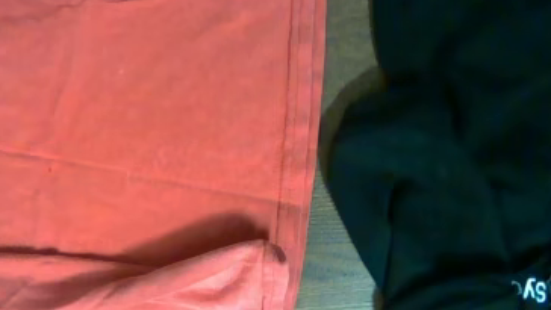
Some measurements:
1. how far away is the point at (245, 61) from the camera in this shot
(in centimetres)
Around 31.3 centimetres
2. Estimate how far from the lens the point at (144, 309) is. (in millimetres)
Around 313 millimetres
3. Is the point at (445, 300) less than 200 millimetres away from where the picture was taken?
Nope
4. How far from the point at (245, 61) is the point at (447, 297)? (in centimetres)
Around 18.4 centimetres
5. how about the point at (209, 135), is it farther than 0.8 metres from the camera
Nope
